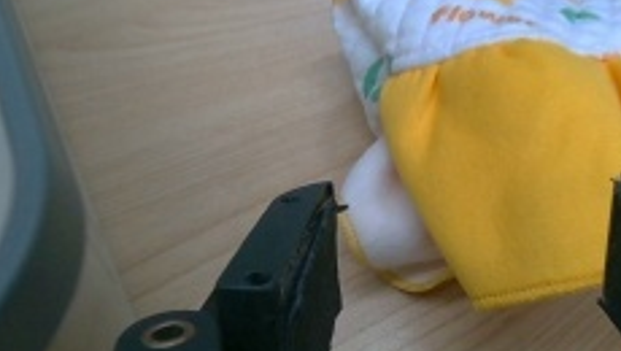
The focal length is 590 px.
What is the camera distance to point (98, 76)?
0.233 meters

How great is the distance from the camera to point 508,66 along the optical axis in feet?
0.496

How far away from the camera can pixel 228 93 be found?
0.226 metres

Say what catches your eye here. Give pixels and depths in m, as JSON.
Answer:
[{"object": "yellow hem", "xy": [517, 141], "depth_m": 0.140}]

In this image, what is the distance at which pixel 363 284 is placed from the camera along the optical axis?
17.7cm

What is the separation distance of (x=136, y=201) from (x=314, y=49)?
3.54 inches

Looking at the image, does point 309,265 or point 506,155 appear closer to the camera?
point 309,265

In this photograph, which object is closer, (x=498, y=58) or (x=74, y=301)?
(x=74, y=301)

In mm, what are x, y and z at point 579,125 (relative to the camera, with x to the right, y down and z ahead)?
(64, -12, 132)

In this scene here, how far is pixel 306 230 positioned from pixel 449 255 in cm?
6.3

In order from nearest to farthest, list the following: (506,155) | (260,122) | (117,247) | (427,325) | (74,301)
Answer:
(74,301) → (506,155) → (427,325) → (117,247) → (260,122)

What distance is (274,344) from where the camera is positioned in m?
0.073

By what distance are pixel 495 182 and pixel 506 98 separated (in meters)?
0.023

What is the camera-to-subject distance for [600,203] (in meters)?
0.117

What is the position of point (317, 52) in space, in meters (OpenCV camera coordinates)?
(0.003, -0.049, 0.237)

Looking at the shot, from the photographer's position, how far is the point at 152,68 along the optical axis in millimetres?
235

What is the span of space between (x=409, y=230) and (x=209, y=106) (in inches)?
3.87

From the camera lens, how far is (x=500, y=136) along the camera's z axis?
0.469ft
